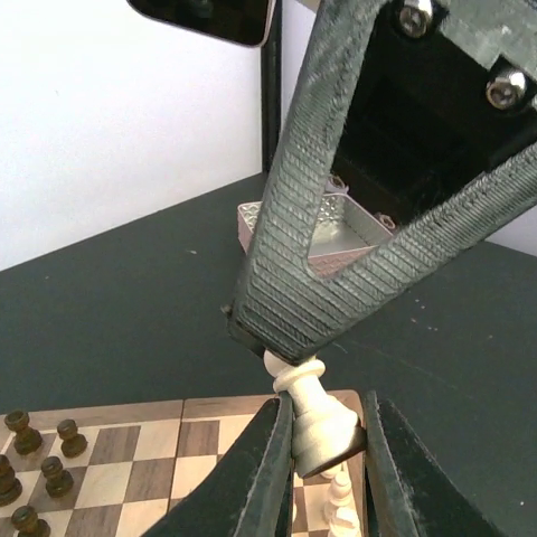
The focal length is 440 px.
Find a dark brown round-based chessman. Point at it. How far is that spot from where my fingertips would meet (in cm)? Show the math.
Where the fingertips would meet: at (330, 422), depth ≈ 9.6 cm
Dark brown round-based chessman: at (26, 520), depth ≈ 24.5 cm
Forward = object depth - fingertip depth = 24.5 - 9.6 = 14.9 cm
Right of the fingertips ≈ -17.0 cm
Down from the fingertips ≈ 10.7 cm
Distance = sqrt(forward^2 + right^2 + down^2) = sqrt(14.9^2 + (-17.0)^2 + 10.7^2) = 25.0 cm
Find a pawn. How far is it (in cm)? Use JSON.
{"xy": [73, 441], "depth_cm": 30.3}
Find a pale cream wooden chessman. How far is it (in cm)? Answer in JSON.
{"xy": [329, 435], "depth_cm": 7.4}
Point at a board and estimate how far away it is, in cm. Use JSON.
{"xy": [150, 452], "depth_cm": 31.2}
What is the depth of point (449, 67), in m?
0.09
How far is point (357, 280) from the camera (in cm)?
8.5
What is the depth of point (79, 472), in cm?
29.6
